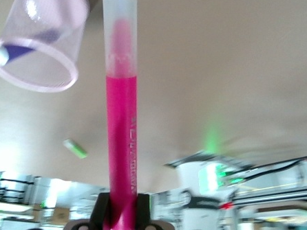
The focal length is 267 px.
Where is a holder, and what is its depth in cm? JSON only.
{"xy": [57, 8], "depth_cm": 27.3}
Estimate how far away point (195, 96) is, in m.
0.50
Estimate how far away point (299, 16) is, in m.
0.32
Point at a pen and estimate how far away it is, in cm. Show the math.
Pixel: (120, 112)
Edges: (106, 120), (137, 120)
Span in pixels = 137 − 106 = 31 px
Actual span ≈ 1.5 cm
Distance = focal length × actual span ÷ span in pixels = 267 × 1.5 ÷ 31 = 12.9 cm
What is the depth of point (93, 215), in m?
0.13
